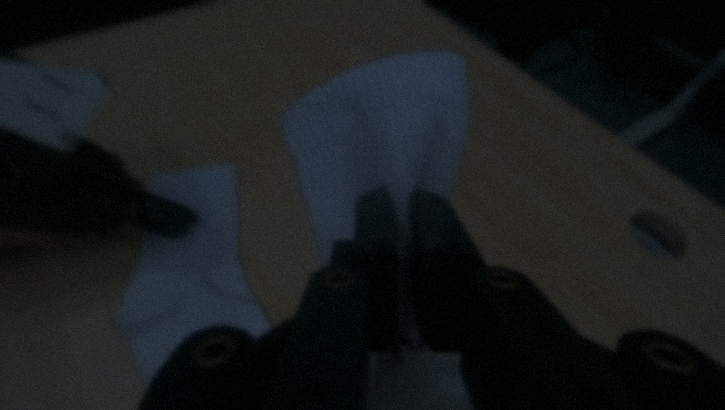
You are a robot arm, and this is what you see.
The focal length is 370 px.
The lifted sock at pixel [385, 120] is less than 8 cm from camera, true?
Nope

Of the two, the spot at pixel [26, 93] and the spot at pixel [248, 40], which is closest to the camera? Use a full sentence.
Of the spot at pixel [26, 93] and the spot at pixel [248, 40], the one in front from the camera's view is the spot at pixel [26, 93].

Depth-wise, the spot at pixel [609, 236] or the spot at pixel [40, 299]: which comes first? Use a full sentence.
The nearer to the camera, of the spot at pixel [609, 236] and the spot at pixel [40, 299], is the spot at pixel [40, 299].

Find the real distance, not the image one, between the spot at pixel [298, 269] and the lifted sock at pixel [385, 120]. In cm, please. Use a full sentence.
The distance separating the spot at pixel [298, 269] and the lifted sock at pixel [385, 120] is roughly 20.2 cm.

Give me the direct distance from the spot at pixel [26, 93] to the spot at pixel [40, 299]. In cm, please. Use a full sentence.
The straight-line distance between the spot at pixel [26, 93] and the spot at pixel [40, 299] is 15.7 cm.

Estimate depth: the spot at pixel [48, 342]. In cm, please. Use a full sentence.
The camera is separated from the spot at pixel [48, 342] by 24.2 cm.

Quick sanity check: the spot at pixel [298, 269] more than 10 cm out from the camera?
Yep

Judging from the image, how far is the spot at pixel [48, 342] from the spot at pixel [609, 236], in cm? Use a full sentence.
The straight-line distance between the spot at pixel [48, 342] and the spot at pixel [609, 236] is 44.3 cm.

